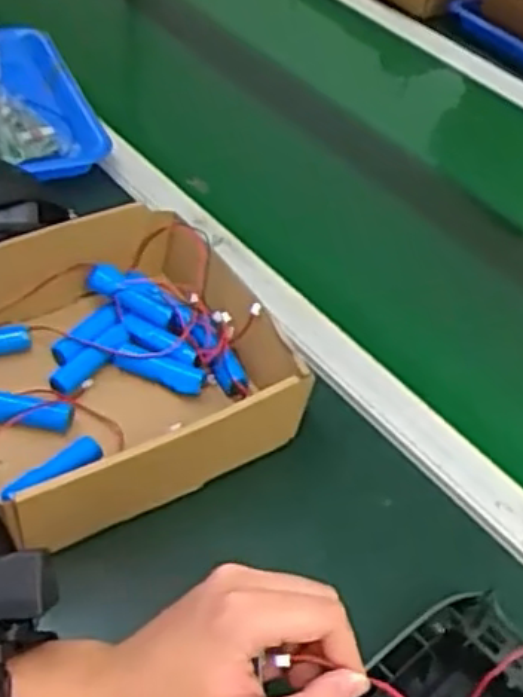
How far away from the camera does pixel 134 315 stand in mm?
649

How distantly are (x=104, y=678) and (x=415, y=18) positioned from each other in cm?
93.7

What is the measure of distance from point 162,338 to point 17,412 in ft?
0.392

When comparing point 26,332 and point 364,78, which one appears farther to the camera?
point 364,78

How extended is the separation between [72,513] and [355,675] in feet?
0.631

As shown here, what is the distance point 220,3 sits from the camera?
53.76 inches

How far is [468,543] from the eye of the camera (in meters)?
0.557

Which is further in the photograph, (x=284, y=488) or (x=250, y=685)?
(x=284, y=488)

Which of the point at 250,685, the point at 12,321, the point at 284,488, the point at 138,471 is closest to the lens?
the point at 250,685

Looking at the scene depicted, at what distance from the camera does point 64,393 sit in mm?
602

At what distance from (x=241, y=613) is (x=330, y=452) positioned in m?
0.213

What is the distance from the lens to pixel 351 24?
1.175 meters

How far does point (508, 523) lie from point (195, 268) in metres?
0.287

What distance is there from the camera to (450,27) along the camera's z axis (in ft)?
3.531

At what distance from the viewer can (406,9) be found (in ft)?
3.689

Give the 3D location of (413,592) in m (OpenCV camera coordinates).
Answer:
(0.094, 0.150, 0.547)

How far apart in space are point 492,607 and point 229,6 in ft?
3.628

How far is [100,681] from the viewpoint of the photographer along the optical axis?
413 mm

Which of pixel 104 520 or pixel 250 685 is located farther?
pixel 104 520

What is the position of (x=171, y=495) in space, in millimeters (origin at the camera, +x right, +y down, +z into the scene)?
(-57, 93, 561)

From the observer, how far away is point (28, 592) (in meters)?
0.413

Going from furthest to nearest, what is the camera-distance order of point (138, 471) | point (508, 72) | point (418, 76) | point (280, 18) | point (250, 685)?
point (280, 18), point (418, 76), point (508, 72), point (138, 471), point (250, 685)

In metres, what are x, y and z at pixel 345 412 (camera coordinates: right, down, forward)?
(0.058, 0.044, 0.614)
